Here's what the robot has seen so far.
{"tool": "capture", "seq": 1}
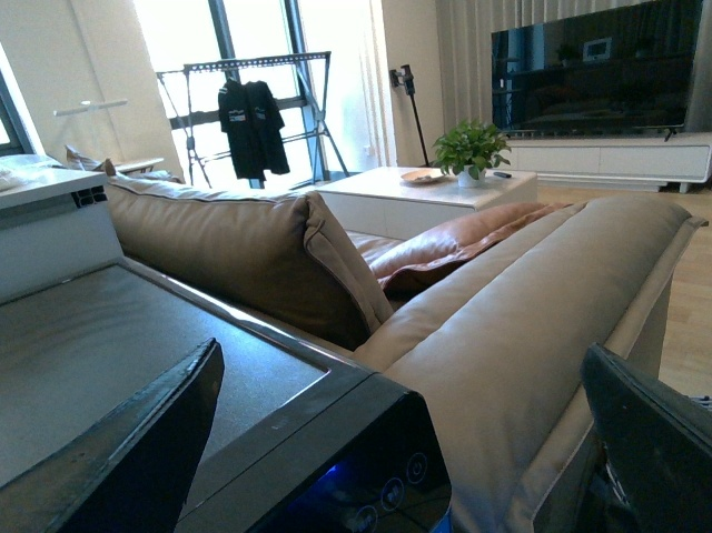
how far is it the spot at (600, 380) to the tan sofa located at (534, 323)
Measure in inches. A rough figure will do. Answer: 20
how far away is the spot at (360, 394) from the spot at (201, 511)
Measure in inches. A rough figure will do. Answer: 4
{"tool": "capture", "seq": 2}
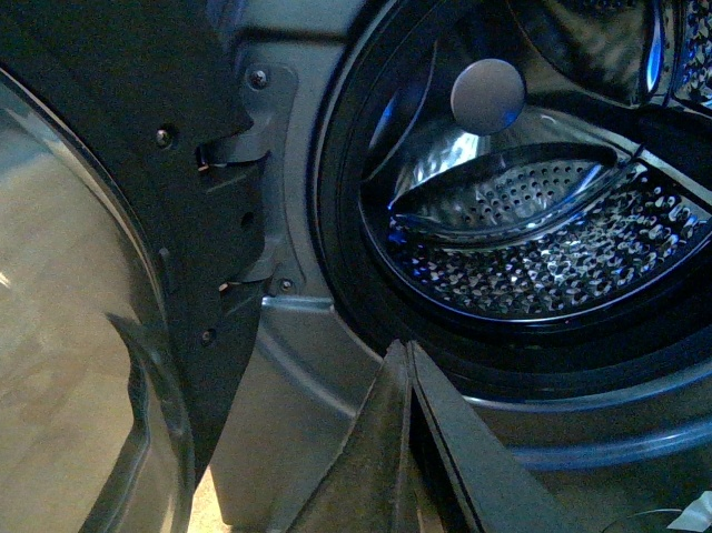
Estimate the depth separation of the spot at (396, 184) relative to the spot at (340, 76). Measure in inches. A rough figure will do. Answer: 20
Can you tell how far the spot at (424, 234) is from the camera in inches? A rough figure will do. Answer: 31
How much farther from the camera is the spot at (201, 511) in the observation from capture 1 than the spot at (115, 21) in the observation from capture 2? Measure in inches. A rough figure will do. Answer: 2
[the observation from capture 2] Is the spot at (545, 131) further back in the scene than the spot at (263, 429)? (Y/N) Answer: Y
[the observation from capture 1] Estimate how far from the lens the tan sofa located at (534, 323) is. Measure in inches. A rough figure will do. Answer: 22
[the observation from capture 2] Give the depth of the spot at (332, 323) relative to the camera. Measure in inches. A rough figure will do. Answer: 14
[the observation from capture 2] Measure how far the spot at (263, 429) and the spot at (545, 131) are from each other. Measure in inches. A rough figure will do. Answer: 24
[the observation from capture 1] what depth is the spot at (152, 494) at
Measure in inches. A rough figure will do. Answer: 3
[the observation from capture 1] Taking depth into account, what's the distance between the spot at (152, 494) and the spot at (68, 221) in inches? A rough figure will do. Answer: 26
